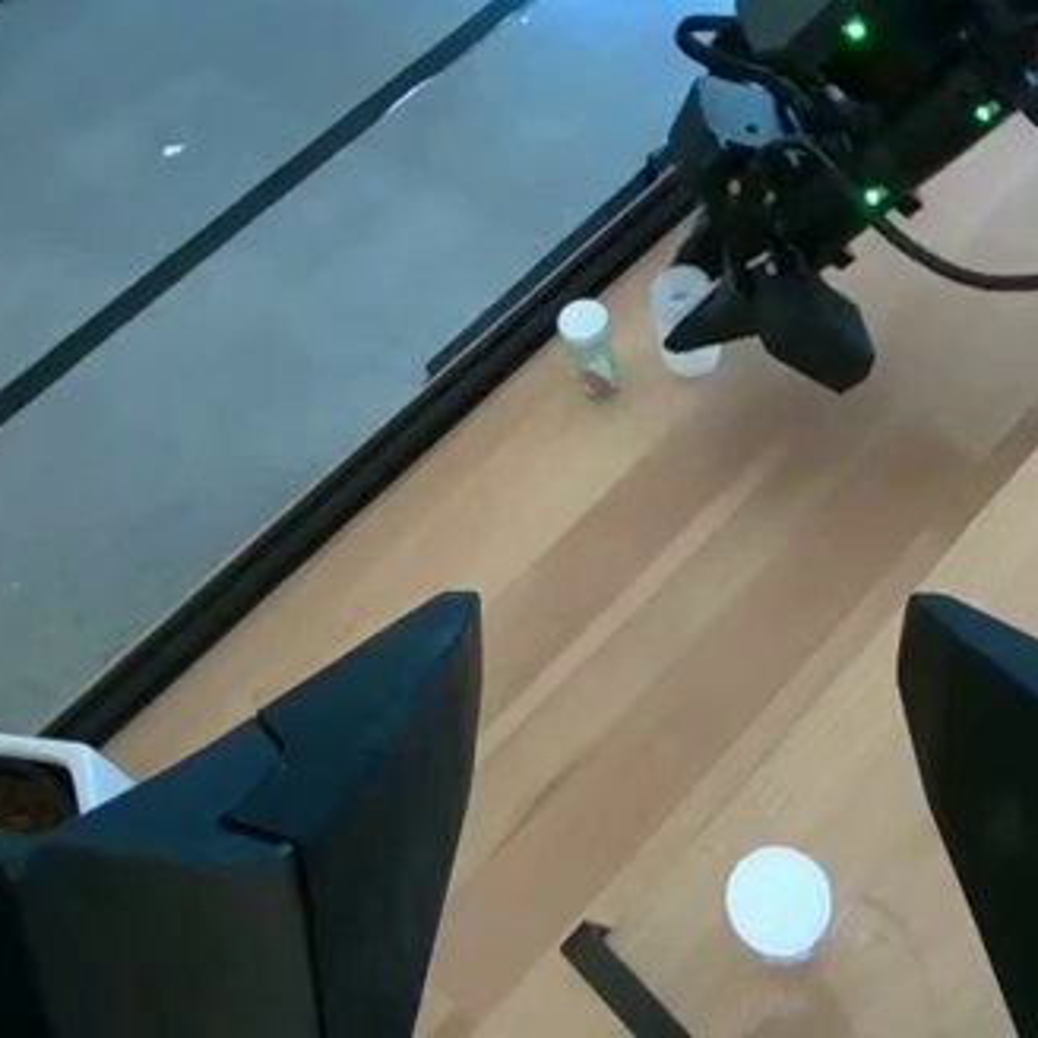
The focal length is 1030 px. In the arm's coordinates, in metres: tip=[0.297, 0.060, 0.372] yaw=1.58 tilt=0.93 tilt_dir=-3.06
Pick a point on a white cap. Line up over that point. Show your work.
White cap: pixel (780, 890)
Where the gripper would land: (706, 968)
Error right in the picture: about 0.019 m
Error up in the picture: about 0.010 m
Picture right, in the arm's axes = (cos(yaw), sin(yaw)) = (cos(1.58), sin(1.58)) = (-0.009, 1.000)
Picture up, in the arm's axes = (-sin(yaw), cos(yaw)) = (-1.000, -0.009)
Move = error right * picture right + error up * picture up = 0.019 * (-0.009, 1.000) + 0.010 * (-1.000, -0.009) = (-0.010, 0.019) m
Target = tip + move = (0.297, 0.060) + (-0.010, 0.019) = (0.287, 0.079) m
Distance to move = sqrt((-0.010)^2 + 0.019^2) = 0.021 m
Lined up before moving (within 0.02 m)? 0.021 >= 0.02, so no
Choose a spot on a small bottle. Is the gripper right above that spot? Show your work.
Small bottle: pixel (580, 321)
Where the gripper would land: (706, 968)
Error right in the picture: about -0.050 m
Error up in the picture: about 0.323 m
Picture right, in the arm's axes = (cos(yaw), sin(yaw)) = (cos(1.58), sin(1.58)) = (-0.009, 1.000)
Picture up, in the arm's axes = (-sin(yaw), cos(yaw)) = (-1.000, -0.009)
Move = error right * picture right + error up * picture up = -0.050 * (-0.009, 1.000) + 0.323 * (-1.000, -0.009) = (-0.323, -0.053) m
Target = tip + move = (0.297, 0.060) + (-0.323, -0.053) = (-0.026, 0.007) m
Distance to move = sqrt((-0.323)^2 + (-0.053)^2) = 0.327 m
Lined up (within 0.02 m)? 0.327 >= 0.02, so no
